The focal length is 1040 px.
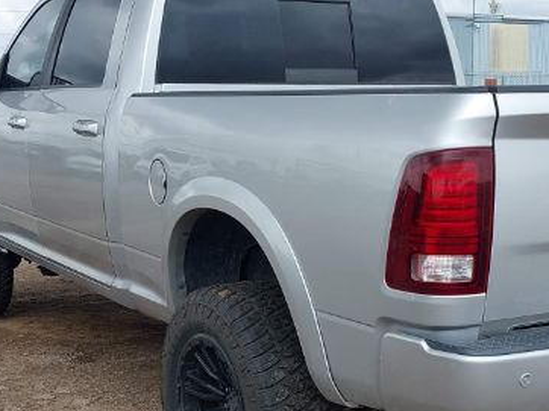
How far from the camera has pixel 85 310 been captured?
6.80 meters

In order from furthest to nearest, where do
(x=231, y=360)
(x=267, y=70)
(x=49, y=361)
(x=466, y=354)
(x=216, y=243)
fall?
1. (x=49, y=361)
2. (x=267, y=70)
3. (x=216, y=243)
4. (x=231, y=360)
5. (x=466, y=354)

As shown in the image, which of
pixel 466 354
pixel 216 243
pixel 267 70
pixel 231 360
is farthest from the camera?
pixel 267 70

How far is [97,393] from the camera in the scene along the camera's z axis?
496 centimetres

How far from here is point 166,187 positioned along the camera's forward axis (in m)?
3.80

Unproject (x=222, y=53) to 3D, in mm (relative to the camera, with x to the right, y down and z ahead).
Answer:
(-219, -639, 4510)

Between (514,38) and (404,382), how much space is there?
31301mm

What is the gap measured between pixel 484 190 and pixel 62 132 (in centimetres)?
252

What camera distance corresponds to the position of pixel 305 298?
306 centimetres

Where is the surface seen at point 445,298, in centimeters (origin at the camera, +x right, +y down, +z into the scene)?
(45, 24, 269)

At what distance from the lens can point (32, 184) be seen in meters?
5.04

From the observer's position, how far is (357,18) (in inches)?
194

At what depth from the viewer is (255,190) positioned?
327 cm

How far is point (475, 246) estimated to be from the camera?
267 cm

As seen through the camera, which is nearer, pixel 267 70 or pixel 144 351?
pixel 267 70

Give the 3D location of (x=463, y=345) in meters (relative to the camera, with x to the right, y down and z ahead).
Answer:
(0.50, 0.37, 2.70)

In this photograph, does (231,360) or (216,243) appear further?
(216,243)

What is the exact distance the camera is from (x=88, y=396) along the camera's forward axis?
16.1 feet

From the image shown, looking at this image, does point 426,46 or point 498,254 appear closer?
point 498,254

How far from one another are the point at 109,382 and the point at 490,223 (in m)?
2.94

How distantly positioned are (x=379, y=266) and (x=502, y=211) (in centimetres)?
36

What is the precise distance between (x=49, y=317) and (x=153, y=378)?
5.19 ft

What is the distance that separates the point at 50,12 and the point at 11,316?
2.14m
